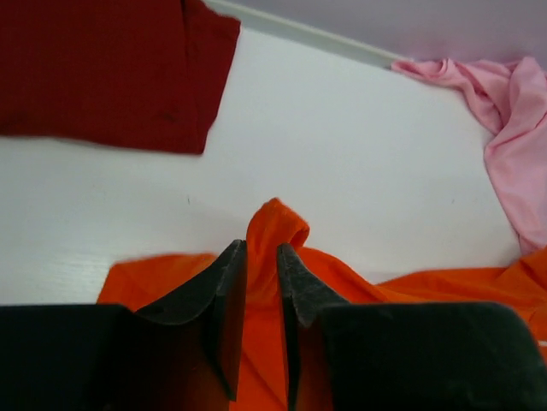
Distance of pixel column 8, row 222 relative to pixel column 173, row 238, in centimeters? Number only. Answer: 14.5
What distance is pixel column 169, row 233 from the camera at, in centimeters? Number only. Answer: 34.2
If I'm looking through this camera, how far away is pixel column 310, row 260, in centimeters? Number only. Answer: 37.1
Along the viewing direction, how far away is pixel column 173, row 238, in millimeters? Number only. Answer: 342
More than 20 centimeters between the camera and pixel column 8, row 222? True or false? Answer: true
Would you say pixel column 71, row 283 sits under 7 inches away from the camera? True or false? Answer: false
